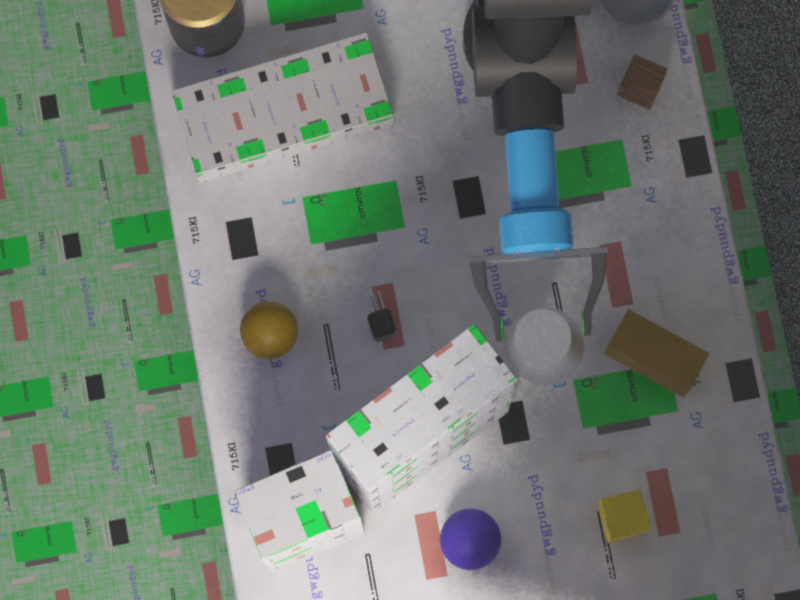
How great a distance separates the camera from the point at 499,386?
82.20 inches

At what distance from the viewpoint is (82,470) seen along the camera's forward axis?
2.960m

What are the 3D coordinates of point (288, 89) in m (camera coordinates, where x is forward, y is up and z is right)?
(2.317, 0.199, -0.105)

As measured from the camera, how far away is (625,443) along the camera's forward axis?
2.293 meters

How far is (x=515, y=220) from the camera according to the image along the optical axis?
2068mm

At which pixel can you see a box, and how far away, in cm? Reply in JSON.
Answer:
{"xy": [299, 512], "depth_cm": 211.5}

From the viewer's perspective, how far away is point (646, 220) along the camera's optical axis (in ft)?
7.647

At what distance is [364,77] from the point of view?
91.30 inches

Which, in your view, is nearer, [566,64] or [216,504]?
[566,64]

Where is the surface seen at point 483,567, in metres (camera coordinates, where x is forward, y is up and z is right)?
(2.243, -0.244, 0.076)

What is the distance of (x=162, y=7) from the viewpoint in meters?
2.262

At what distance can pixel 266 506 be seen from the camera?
2116 mm

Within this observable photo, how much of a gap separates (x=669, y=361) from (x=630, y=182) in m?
0.189

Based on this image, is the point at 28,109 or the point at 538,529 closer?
the point at 538,529

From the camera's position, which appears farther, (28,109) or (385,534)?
(28,109)

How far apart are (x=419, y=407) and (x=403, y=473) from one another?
0.084 metres

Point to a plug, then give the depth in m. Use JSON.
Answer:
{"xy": [380, 321], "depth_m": 2.284}

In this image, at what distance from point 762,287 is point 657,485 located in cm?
76.3

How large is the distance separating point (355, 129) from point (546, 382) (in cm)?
35.3
